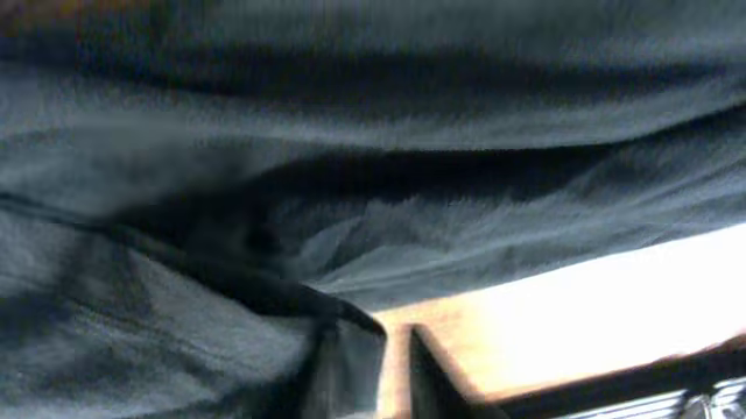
Before approaching the dark cloth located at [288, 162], the arm must first move 1.1 in left and 1.2 in up.
The along-axis distance from the fingertips to the dark cloth works out to 1.9 in.
